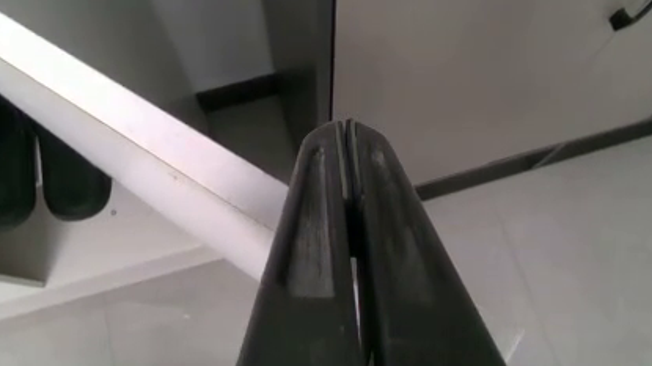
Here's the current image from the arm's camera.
<question>what depth is the spot at pixel column 115, row 239 at
(in cm)</question>
<answer>84.7</answer>
<question>Which has the larger depth value, the spot at pixel column 110, row 233 or the spot at pixel column 3, row 109?</question>
<answer>spot at pixel column 110, row 233</answer>
<question>Report the depth value at the spot at pixel column 448, row 231. (in cm)</question>
<answer>100.8</answer>
<question>Please determine how far apart the spot at pixel column 110, row 233 and the spot at pixel column 118, row 247 are. (in cm)</question>
<answer>2.7</answer>
<question>What is the distance between the camera and the spot at pixel column 456, row 242 in cm?</question>
<answer>100.8</answer>
